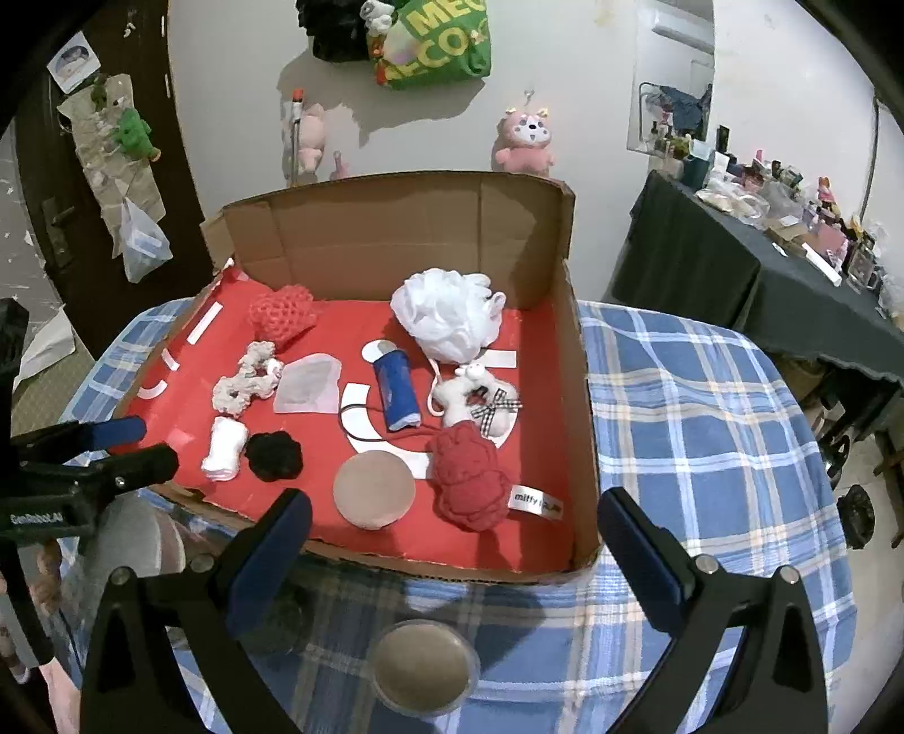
Question: Would a student be correct in claiming the camera is closer to the black scrunchie at pixel (274, 455) than to the round lidded cup?
Answer: No

Question: Assuming identical actual sizes, which would cover more pixels: the round lidded cup or the cream scrunchie at pixel (246, 384)?
Answer: The round lidded cup

